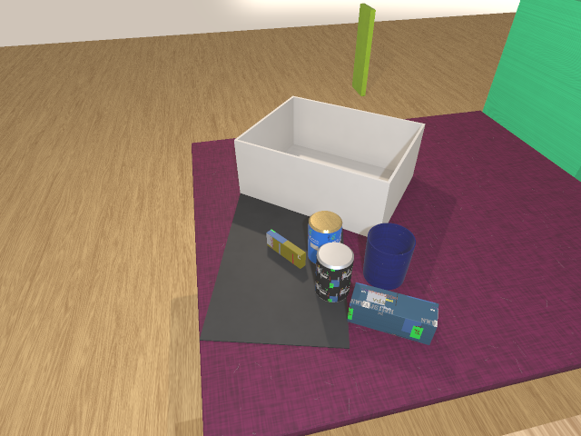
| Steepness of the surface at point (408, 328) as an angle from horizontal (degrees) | 90 |
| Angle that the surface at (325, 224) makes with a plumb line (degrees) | 90 |
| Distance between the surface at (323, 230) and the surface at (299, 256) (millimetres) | 88 |
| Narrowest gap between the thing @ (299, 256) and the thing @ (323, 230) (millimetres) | 15 |
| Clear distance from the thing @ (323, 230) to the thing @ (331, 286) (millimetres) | 28 |
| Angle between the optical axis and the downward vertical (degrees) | 50 |
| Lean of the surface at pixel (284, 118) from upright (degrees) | 0 |
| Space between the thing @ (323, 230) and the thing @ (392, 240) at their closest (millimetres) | 58 |
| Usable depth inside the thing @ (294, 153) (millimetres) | 166 |
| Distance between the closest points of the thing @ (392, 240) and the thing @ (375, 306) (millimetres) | 50 |
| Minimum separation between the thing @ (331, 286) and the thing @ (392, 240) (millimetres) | 43 |
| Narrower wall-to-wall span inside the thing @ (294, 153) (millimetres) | 306 |
